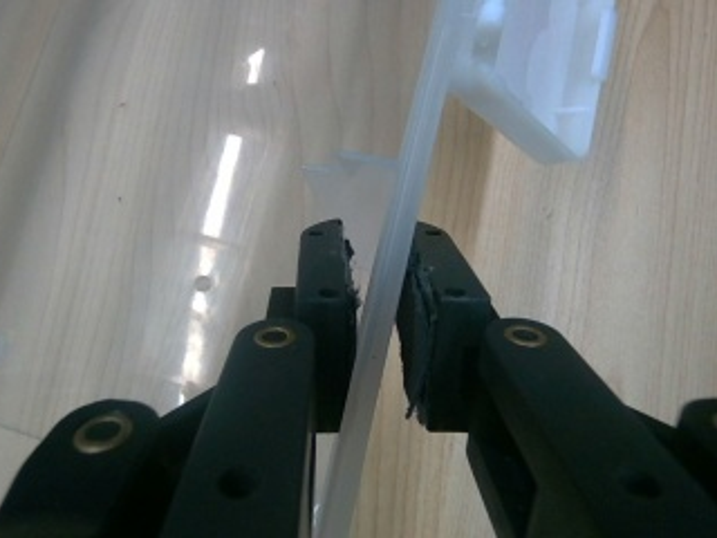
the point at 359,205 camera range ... 7 in.
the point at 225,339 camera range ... 7 in.
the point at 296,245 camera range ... 7 in.
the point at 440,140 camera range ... 7 in.
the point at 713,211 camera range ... 7 in.
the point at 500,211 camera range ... 7 in.
